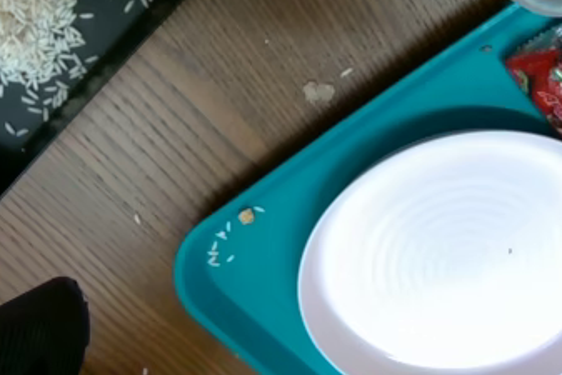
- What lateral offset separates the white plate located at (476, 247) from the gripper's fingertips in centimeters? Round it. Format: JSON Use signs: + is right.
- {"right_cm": 7}
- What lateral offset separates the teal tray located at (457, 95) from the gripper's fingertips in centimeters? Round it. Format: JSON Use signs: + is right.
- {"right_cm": 5}
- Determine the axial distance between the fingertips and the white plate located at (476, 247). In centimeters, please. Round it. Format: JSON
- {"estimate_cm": 17}
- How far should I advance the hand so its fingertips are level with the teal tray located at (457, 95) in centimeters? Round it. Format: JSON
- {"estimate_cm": 17}
